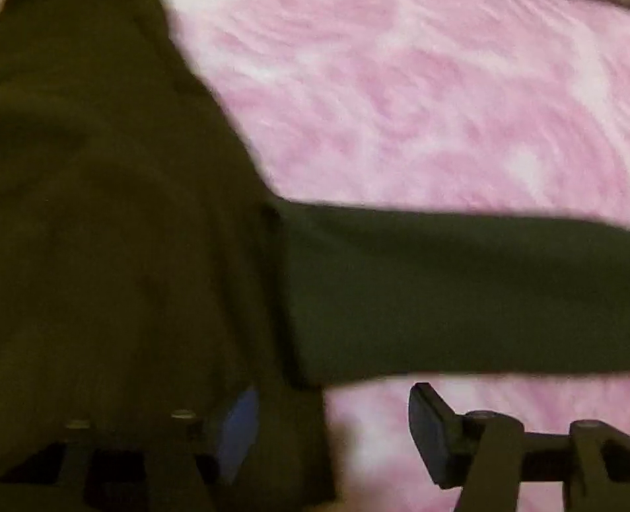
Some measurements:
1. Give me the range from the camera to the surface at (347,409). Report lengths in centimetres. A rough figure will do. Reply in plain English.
Roughly 19 cm.
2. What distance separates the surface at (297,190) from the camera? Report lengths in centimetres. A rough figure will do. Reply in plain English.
Estimated at 22 cm.
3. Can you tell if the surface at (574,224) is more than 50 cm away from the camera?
no
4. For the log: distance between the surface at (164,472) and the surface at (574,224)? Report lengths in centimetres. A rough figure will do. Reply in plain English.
roughly 21 cm
